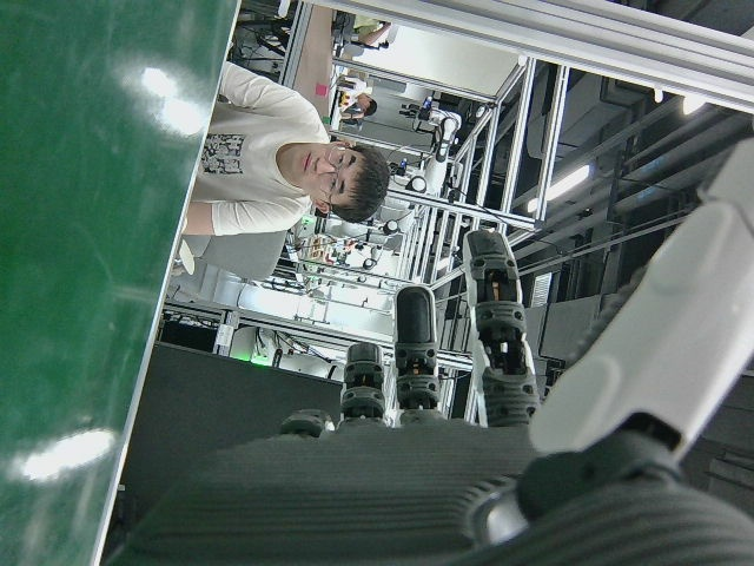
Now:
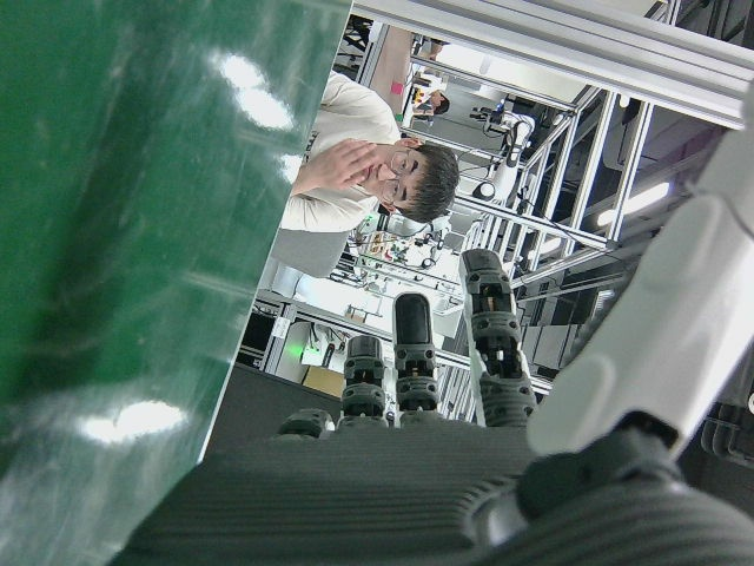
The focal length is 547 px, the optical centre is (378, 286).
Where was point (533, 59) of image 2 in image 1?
[436, 28]
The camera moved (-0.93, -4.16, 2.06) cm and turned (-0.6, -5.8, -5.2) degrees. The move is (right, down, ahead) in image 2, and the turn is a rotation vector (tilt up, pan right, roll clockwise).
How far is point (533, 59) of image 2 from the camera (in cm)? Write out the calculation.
Same point in image 1: (436, 28)
Lens distortion: small
Corrected for the turn = (436, 28) rotated by (0.6, 5.8, 5.2) degrees = (517, 25)
Shift in y = 25 - 59 = -34 px
Pixels from centre = 25 - 286 = -261 px
Depth = (focal length × move down - pixels from centre × move ahead) / shift = (547 × (-4.16) - (-261) × 2.06) / (-34) = (-2275.52 - (-537.66)) / (-34) = -1737.86 / (-34) = 51.1 cm
